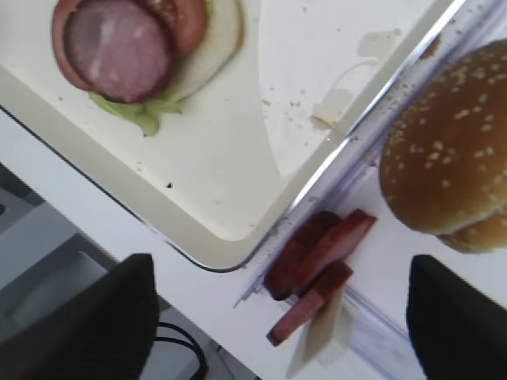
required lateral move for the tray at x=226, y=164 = left
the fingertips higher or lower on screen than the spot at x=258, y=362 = higher
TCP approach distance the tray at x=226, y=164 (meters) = 0.160
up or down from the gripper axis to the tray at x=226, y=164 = down
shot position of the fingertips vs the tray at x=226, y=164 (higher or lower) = lower
